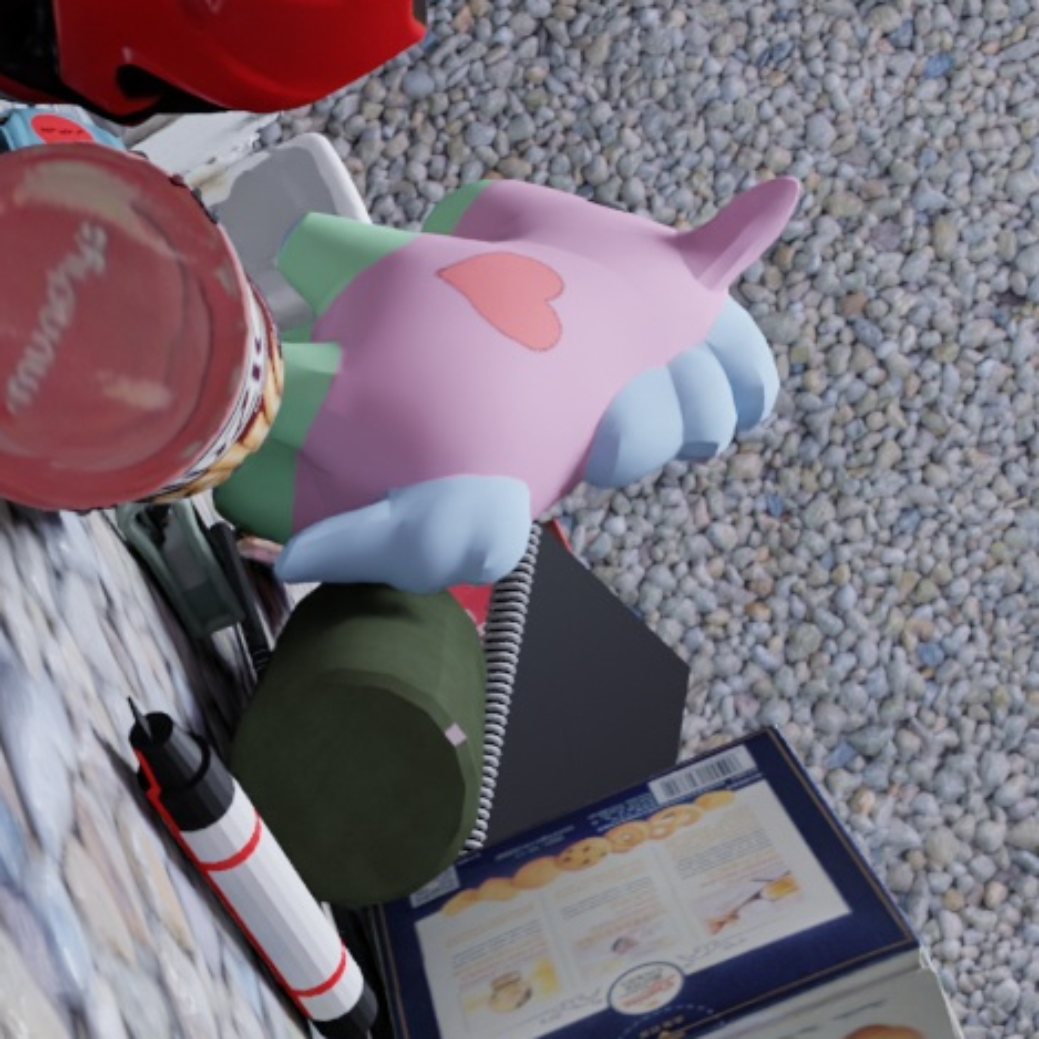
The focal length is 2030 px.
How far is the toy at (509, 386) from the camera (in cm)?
66.3
